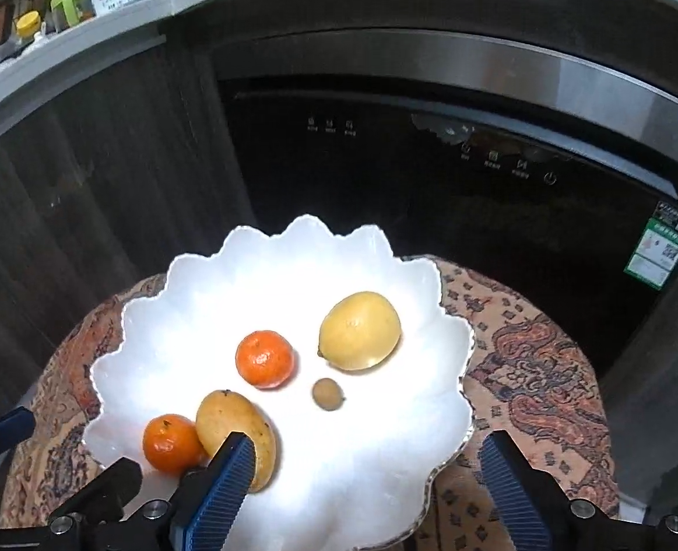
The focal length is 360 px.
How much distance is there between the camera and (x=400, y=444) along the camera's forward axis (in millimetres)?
212

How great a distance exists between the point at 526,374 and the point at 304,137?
36.7 cm

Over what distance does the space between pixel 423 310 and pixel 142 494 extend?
24.1cm

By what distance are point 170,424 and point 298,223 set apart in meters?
0.197

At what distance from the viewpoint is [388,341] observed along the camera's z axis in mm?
249

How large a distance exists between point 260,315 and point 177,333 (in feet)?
0.255

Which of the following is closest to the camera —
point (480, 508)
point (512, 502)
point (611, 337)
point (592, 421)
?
point (512, 502)

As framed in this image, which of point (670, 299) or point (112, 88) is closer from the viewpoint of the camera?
point (670, 299)

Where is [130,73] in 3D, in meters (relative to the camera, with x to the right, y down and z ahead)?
(-0.286, -0.292, 0.376)

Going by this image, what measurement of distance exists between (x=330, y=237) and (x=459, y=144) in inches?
5.96

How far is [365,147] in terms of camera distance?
38.9 centimetres

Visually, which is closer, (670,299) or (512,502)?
(512,502)

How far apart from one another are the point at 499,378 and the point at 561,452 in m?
0.078

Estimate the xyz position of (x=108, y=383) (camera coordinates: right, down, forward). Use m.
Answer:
(-0.188, 0.077, 0.237)

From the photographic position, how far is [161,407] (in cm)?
25.6

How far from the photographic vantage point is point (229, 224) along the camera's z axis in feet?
2.100

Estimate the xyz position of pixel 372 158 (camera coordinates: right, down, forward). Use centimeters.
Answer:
(3.6, -13.3, 39.3)

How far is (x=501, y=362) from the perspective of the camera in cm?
26.5

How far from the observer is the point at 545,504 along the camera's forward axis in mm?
63

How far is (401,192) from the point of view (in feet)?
1.308

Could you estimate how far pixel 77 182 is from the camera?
1.241ft

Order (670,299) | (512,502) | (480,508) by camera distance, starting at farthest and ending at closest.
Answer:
(670,299)
(480,508)
(512,502)

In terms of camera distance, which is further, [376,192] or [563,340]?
[376,192]
